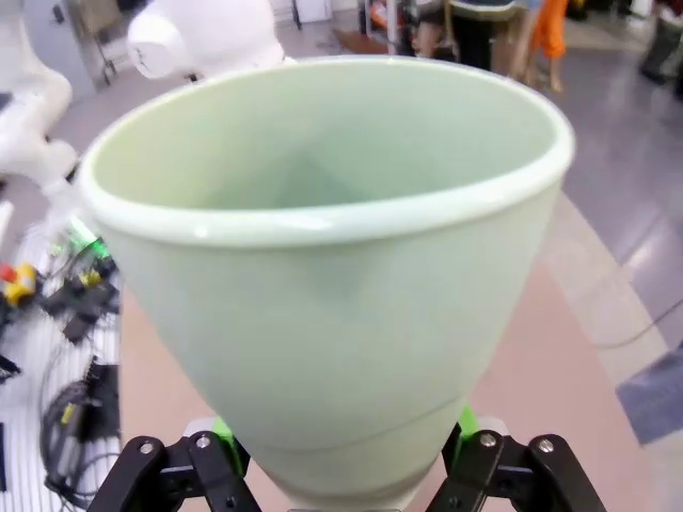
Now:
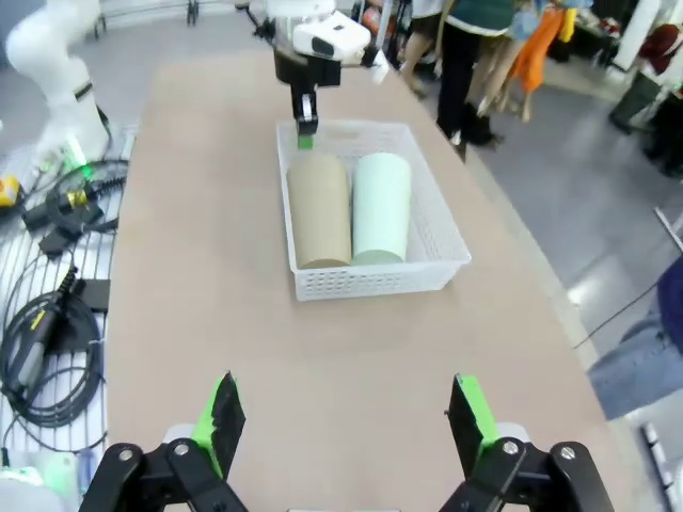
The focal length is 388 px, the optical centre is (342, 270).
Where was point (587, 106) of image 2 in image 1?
[615, 61]
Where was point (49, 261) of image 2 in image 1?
[72, 348]
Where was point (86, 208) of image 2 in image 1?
[101, 288]
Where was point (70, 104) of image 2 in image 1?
[64, 187]
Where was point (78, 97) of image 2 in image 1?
[69, 180]
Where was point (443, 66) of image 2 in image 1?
[460, 49]
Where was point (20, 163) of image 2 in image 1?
[36, 245]
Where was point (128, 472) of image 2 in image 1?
on the gripper
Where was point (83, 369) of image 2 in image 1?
[117, 455]
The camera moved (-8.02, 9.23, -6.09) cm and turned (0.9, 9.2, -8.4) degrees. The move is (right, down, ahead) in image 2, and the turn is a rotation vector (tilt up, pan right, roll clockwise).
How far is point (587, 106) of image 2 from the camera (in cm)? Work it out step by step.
Same point in image 1: (615, 61)
Lens distortion: too large to triangulate
Estimated depth: about 319.0 cm
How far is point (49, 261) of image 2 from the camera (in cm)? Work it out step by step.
Same point in image 1: (72, 348)
Lens distortion: too large to triangulate
Estimated depth: about 59.6 cm
